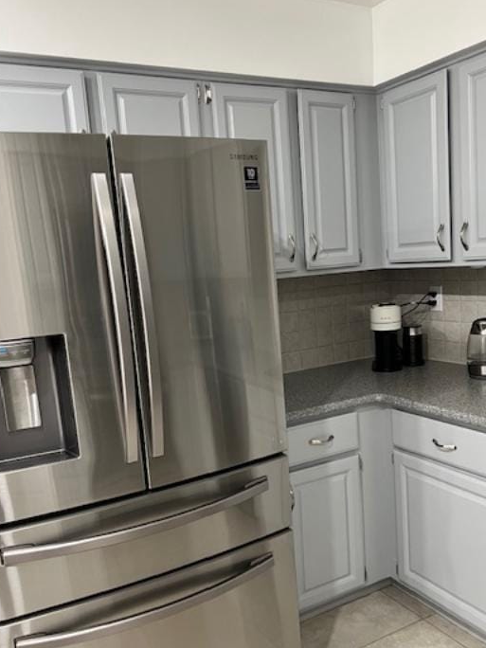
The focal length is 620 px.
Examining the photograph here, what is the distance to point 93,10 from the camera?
6.99ft

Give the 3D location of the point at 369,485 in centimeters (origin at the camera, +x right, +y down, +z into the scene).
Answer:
(52, 66, 251)

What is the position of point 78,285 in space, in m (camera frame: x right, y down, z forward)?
(-0.40, -0.09, 1.54)

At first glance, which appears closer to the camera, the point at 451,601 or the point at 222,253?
the point at 222,253

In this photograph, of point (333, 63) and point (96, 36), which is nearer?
point (96, 36)

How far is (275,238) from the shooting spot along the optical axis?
251 cm

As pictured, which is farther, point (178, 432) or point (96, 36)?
point (96, 36)

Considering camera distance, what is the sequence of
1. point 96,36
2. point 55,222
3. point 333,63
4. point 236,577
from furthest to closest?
1. point 333,63
2. point 96,36
3. point 236,577
4. point 55,222

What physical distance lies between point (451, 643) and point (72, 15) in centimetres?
257

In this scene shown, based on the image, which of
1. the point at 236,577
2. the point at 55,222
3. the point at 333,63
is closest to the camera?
the point at 55,222

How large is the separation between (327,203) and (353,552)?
145 cm

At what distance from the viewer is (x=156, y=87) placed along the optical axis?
2.25 metres

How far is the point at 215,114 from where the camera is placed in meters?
2.36

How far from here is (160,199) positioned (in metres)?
1.63

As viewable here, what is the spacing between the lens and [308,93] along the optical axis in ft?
8.37

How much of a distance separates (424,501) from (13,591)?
60.1 inches

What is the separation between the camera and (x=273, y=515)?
1.89 meters

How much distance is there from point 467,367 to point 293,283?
873mm

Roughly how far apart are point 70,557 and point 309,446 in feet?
3.44

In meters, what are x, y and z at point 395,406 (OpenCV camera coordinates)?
(0.61, 0.33, 2.45)

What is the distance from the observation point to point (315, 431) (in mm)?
2359

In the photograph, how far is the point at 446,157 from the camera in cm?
242

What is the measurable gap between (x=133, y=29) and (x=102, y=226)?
3.33ft
